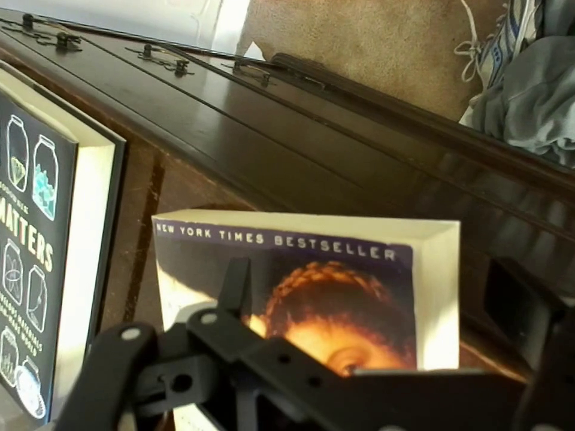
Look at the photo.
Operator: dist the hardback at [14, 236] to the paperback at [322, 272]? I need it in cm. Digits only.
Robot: 23.1
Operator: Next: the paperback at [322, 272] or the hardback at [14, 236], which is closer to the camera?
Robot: paperback
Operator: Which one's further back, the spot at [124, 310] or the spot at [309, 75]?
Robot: spot at [309, 75]
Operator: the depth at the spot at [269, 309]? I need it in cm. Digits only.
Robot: 16.6
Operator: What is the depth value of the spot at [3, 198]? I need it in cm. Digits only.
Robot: 28.2
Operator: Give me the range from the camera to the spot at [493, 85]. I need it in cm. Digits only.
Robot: 77.3
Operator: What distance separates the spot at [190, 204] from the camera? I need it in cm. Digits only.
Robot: 22.3
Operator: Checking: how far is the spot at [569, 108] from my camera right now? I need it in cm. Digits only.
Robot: 64.5
